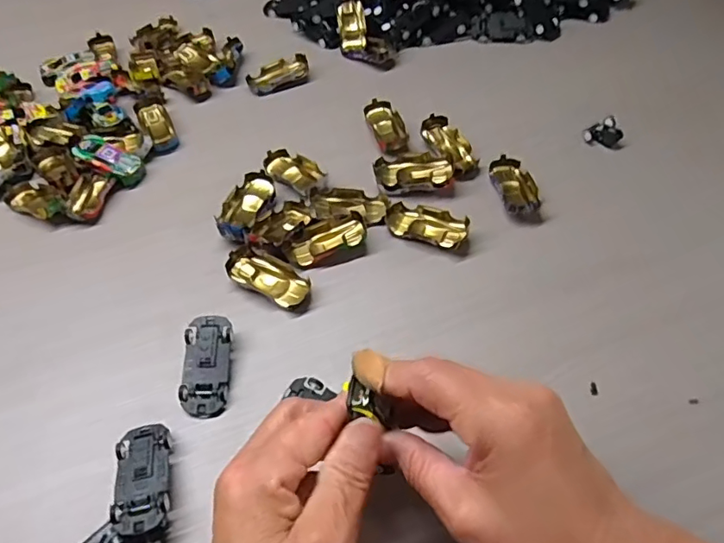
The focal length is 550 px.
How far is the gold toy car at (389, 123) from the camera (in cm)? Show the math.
Edge pixels: (373, 99), (401, 154)
Actual span ≈ 5.6 cm
Apparent span = √((401 − 373)² + (154 − 99)²) = 62 px
Depth = focal length × actual span / apparent span = 550 × 5.6 / 62 = 49.7 cm
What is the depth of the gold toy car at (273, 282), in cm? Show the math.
Edge pixels: (228, 257), (310, 300)
Actual span ≈ 6.8 cm
Apparent span = √((310 − 228)² + (300 − 257)²) = 93 px
Depth = focal length × actual span / apparent span = 550 × 6.8 / 93 = 40.2 cm
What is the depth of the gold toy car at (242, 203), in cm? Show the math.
Edge pixels: (270, 177), (221, 235)
Actual span ≈ 6.0 cm
Apparent span = √((270 − 221)² + (235 − 177)²) = 76 px
Depth = focal length × actual span / apparent span = 550 × 6.0 / 76 = 43.4 cm
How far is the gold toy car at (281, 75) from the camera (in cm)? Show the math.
Edge pixels: (247, 85), (309, 65)
Actual span ≈ 6.5 cm
Apparent span = √((309 − 247)² + (85 − 65)²) = 65 px
Depth = focal length × actual span / apparent span = 550 × 6.5 / 65 = 55.0 cm
